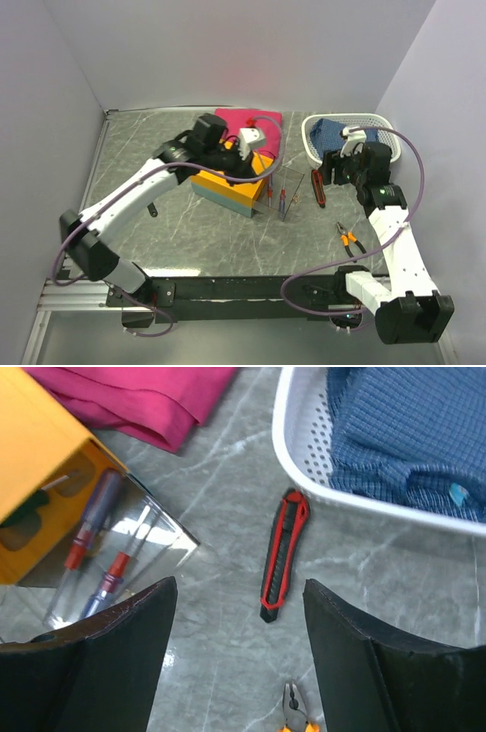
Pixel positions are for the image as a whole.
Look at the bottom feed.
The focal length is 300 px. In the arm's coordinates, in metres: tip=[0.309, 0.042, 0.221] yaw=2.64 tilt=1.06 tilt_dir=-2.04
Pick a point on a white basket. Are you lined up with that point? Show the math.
White basket: at (288, 451)
Going straight down, the gripper lands at: (255, 596)
Offset right in the picture ≈ 0.036 m
Offset up in the picture ≈ 0.140 m
Picture right, in the arm's axes = (cos(yaw), sin(yaw)) = (cos(2.64), sin(2.64)) = (-0.877, 0.481)
Picture up, in the arm's axes = (-sin(yaw), cos(yaw)) = (-0.481, -0.877)
Move = offset right × picture right + offset up × picture up = 0.036 × (-0.877, 0.481) + 0.140 × (-0.481, -0.877) = (-0.099, -0.105) m
Goal = tip + move = (0.309, 0.042) + (-0.099, -0.105) = (0.210, -0.063) m
Distance to move = √((-0.099)² + (-0.105)²) = 0.144 m
Lined up (within 0.02 m)? 0.144 ≥ 0.02, so no
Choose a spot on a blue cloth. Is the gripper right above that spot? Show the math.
Blue cloth: at (402, 428)
Going straight down, the gripper lands at: (255, 596)
Offset right in the picture ≈ 0.166 m
Offset up in the picture ≈ 0.182 m
Picture right, in the arm's axes = (cos(yaw), sin(yaw)) = (cos(2.64), sin(2.64)) = (-0.877, 0.481)
Picture up, in the arm's axes = (-sin(yaw), cos(yaw)) = (-0.481, -0.877)
Move = offset right × picture right + offset up × picture up = 0.166 × (-0.877, 0.481) + 0.182 × (-0.481, -0.877) = (-0.233, -0.080) m
Goal = tip + move = (0.309, 0.042) + (-0.233, -0.080) = (0.076, -0.038) m
Distance to move = √((-0.233)² + (-0.080)²) = 0.246 m
Lined up (within 0.02 m)? 0.246 ≥ 0.02, so no
